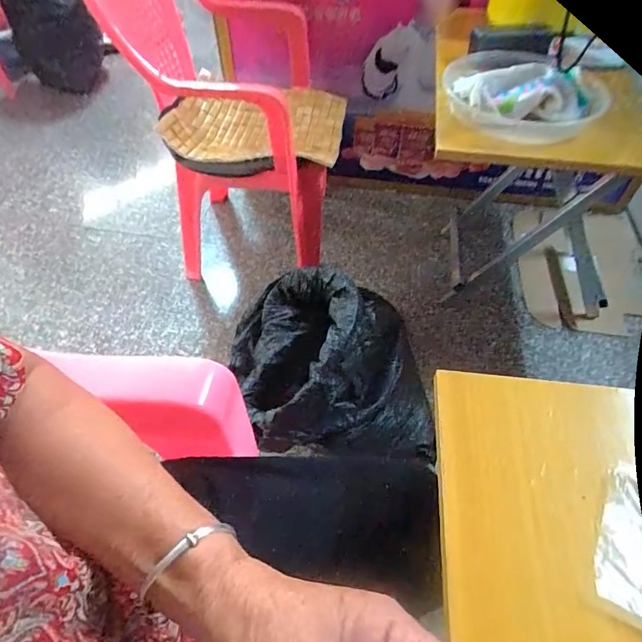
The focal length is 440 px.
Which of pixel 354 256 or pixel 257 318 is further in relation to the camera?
pixel 354 256

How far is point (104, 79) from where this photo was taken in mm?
2043

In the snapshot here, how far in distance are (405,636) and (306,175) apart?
2.690 feet

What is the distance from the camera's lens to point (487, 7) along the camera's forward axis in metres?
0.881

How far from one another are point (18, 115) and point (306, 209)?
1699 millimetres

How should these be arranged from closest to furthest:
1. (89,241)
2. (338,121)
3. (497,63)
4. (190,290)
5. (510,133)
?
(510,133)
(497,63)
(338,121)
(190,290)
(89,241)

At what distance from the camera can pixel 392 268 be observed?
121.4 cm

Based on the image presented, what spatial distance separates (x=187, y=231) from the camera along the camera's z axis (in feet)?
3.822

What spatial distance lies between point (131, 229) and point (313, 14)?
2.496 feet

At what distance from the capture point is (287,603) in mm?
191

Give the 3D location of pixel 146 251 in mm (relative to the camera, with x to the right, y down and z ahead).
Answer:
(-489, -194, 1247)

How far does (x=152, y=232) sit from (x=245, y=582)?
49.48 inches

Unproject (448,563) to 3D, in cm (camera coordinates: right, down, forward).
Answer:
(8.5, 16.0, 29.4)

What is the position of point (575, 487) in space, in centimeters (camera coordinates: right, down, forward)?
(18.1, 11.8, 31.6)

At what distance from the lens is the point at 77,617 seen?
0.236 metres

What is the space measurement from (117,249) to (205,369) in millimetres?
1023

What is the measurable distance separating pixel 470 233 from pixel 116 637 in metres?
1.216

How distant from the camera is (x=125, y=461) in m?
0.255

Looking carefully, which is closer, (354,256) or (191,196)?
(191,196)

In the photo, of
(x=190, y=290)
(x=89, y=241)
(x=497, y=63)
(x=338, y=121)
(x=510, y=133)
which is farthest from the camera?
(x=89, y=241)

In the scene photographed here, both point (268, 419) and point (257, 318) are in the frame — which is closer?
point (268, 419)

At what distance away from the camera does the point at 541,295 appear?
43.46 inches

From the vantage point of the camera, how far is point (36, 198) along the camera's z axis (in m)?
1.409
